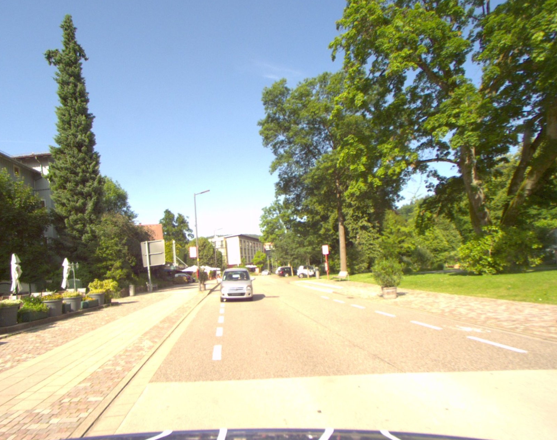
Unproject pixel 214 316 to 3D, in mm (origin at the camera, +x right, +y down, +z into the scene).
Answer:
(-2335, 3456, 10618)

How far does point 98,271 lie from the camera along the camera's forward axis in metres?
18.9

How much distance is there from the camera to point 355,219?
184 feet

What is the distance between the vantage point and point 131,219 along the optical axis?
35417 mm

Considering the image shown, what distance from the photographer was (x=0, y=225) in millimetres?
17472

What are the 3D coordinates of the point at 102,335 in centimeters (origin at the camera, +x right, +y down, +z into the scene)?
(-491, 318, 766)

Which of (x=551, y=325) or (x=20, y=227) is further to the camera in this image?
(x=20, y=227)

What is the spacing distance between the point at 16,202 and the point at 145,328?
17.0 meters

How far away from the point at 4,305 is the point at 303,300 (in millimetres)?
12008

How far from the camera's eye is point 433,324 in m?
9.03

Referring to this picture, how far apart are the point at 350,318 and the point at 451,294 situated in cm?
667

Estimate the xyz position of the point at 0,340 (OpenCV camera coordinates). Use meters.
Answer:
(-7.57, 3.20, 6.97)

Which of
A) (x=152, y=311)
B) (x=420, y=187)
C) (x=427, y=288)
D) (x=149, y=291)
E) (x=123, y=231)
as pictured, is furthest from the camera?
(x=420, y=187)

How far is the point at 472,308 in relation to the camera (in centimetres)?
1115

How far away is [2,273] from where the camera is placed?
18.1m

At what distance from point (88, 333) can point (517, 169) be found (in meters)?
22.9

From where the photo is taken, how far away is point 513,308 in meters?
10.5

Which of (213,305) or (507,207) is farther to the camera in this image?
(507,207)

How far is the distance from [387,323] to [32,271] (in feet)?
69.1

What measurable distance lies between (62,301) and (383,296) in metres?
13.4

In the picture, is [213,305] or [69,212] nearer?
[213,305]

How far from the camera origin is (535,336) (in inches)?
292

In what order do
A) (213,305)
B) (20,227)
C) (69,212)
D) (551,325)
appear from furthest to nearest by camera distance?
(69,212)
(20,227)
(213,305)
(551,325)
